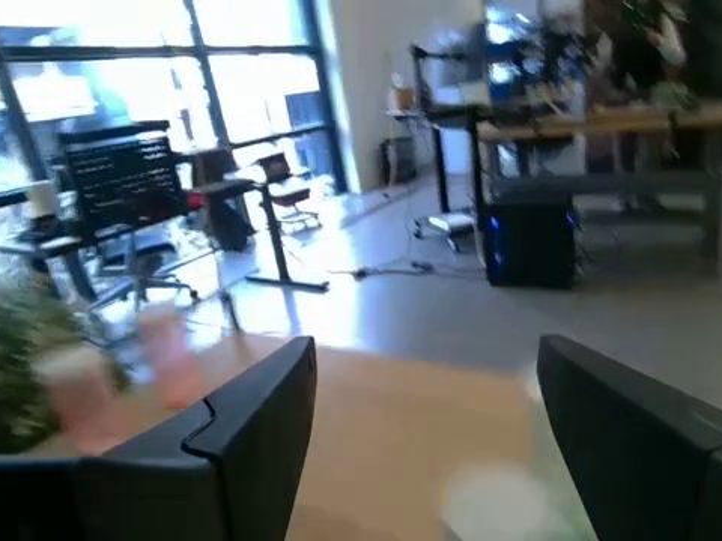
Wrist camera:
Q1. Estimate, in the real 3D scene, the distance from the spot at pixel x=80, y=212 to the spot at pixel x=306, y=42.
A1. Roughly 3.62 metres.

Q2. Can you tell how far the spot at pixel x=306, y=42 is from the camera?
A2. Roughly 4.90 metres.

Q3. At what distance from the camera does the spot at pixel x=393, y=185 appear?
A3. Roughly 5.31 metres.

Q4. camera-to-spot at pixel x=80, y=212 minus camera-to-spot at pixel x=41, y=456?
A4. Roughly 1.69 metres.

Q5. Could you estimate how far the spot at pixel x=325, y=215 is from the camera?
A5. Roughly 4.65 metres.

Q6. Which is farther away in this picture, the spot at pixel x=545, y=257 or the spot at pixel x=667, y=316?
A6. The spot at pixel x=545, y=257.

Q7. Taking depth into account, what's the distance between the spot at pixel x=325, y=215 and the spot at pixel x=41, y=456?
A7. Roughly 4.43 metres.

Q8. how far is it the spot at pixel x=545, y=257 to the spot at pixel x=393, y=185
A8. Roughly 2.86 metres.

